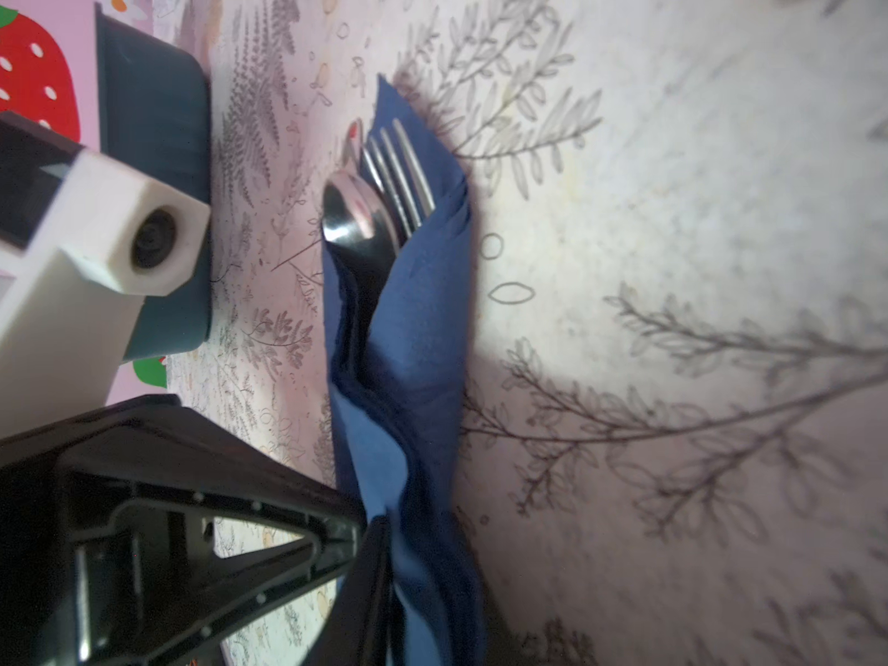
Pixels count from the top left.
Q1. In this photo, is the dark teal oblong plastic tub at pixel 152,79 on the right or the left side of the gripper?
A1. left

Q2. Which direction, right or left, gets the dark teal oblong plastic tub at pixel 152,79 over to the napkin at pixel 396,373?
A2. right

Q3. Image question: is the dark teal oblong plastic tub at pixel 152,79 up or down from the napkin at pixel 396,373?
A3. up

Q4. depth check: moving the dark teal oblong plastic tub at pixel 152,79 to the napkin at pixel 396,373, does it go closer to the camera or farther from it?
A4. closer

